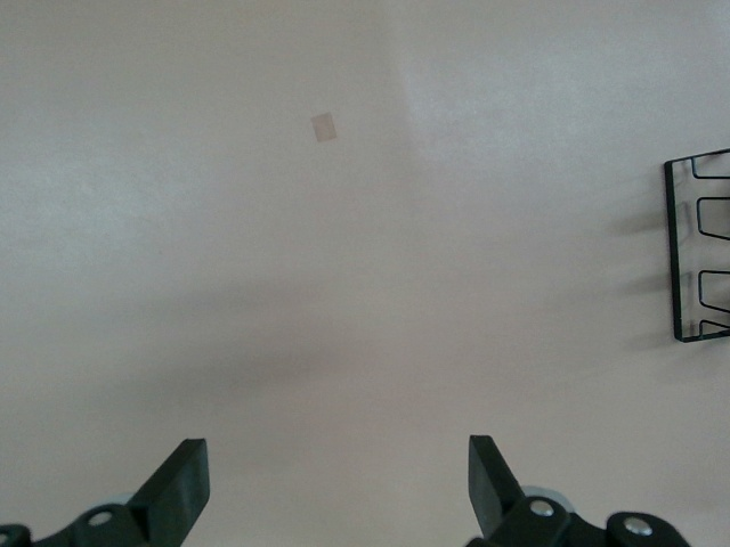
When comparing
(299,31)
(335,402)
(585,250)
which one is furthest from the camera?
(335,402)

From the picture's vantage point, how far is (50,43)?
501 millimetres

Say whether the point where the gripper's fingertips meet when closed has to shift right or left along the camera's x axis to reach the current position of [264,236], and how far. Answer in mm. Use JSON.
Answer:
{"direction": "left", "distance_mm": 117}

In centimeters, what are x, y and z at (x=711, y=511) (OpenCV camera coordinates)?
(46.9, 31.9, 60.3)

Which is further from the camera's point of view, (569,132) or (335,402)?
(335,402)

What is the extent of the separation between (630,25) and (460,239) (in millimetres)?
303

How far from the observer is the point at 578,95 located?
0.506 meters

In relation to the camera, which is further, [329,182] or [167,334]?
[167,334]

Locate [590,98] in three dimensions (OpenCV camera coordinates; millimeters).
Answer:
(256, -208, 507)

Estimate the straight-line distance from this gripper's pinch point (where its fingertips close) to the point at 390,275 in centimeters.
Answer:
39.0

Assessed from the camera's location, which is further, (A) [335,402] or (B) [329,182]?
(A) [335,402]

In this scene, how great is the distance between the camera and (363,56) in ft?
1.644

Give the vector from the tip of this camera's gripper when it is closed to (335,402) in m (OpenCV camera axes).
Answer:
(-0.032, 0.101, 0.414)

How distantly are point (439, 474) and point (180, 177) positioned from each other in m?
0.508

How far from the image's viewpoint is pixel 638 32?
1.620 ft

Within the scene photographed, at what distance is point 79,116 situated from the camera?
515mm

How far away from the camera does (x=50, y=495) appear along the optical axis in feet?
1.990

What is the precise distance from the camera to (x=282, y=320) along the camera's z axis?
55.9 cm

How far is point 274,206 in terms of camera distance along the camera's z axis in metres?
0.533

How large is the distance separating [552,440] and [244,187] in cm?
51.4

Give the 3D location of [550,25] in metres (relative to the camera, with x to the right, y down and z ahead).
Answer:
(0.205, -0.285, 0.493)

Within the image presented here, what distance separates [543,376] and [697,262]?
0.766ft

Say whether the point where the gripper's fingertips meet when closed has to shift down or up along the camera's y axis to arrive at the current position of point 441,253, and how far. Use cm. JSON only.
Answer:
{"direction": "up", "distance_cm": 9.3}

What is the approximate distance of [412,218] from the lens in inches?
21.02

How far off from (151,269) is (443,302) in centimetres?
36.6

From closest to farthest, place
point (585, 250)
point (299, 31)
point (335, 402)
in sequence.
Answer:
point (299, 31) → point (585, 250) → point (335, 402)

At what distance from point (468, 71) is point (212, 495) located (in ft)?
2.091
